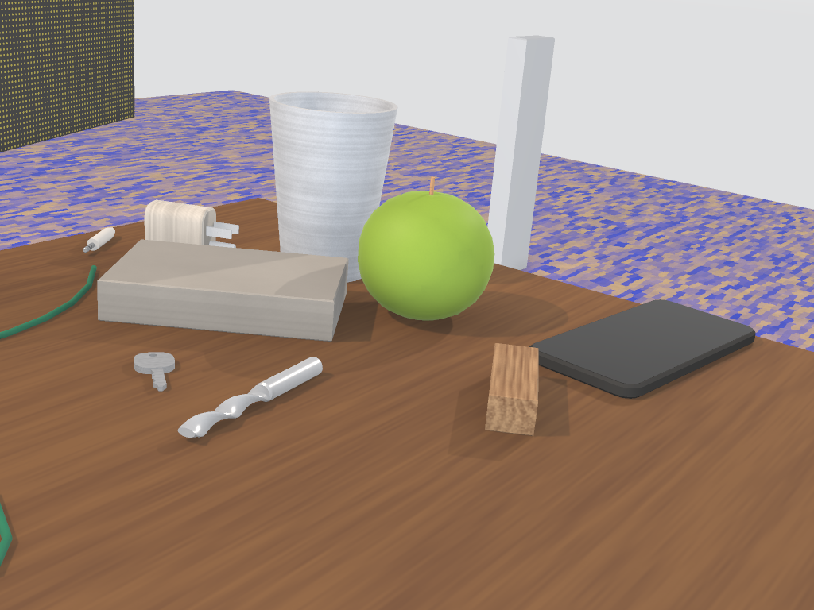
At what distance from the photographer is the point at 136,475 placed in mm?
434

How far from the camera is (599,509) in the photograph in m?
0.438

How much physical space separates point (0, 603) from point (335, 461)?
0.512ft

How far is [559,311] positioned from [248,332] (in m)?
0.206

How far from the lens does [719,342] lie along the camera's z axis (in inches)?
24.37

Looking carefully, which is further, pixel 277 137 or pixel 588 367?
pixel 277 137

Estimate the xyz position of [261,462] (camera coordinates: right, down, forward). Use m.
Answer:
(-0.063, 0.068, 0.453)

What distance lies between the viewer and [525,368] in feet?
1.733

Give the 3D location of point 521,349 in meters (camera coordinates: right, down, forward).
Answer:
(0.060, 0.023, 0.553)

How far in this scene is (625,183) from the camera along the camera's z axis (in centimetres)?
501.1

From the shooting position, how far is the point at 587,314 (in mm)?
674

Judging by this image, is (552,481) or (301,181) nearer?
(552,481)

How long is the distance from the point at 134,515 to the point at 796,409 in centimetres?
34.8

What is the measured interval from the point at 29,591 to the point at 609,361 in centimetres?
33.3

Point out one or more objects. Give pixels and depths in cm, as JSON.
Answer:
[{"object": "phone", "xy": [642, 347], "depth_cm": 60.1}, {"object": "charger", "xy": [186, 224], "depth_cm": 69.6}]

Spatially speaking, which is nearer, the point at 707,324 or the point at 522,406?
the point at 522,406

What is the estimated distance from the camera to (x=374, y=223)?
2.014 feet

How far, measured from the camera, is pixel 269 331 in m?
0.592
